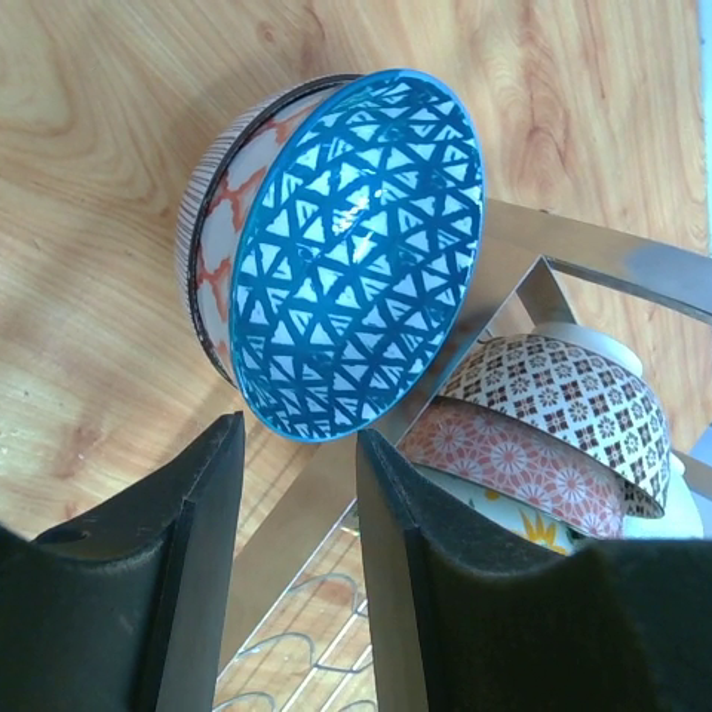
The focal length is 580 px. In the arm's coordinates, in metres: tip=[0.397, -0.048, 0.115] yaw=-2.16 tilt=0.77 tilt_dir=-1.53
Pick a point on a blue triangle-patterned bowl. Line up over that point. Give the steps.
Blue triangle-patterned bowl: at (356, 255)
Spot straight below the gripper: (232, 384)
Gap right in the image: about 0.079 m
Gap up in the image: about 0.019 m
Image right, in the arm's axes = (cos(yaw), sin(yaw)) = (cos(-2.16), sin(-2.16)) = (-0.556, -0.831)
Image up, in the arm's axes = (-sin(yaw), cos(yaw)) = (0.831, -0.556)
Move = gap right * image right + gap up * image up = 0.079 * (-0.556, -0.831) + 0.019 * (0.831, -0.556) = (-0.028, -0.076) m
Goal = tip + move = (0.397, -0.048) + (-0.028, -0.076) = (0.369, -0.124) m
Distance to move = sqrt((-0.028)^2 + (-0.076)^2) = 0.081 m
Lined up to begin with (within 0.02 m)? 0.081 >= 0.02, so no
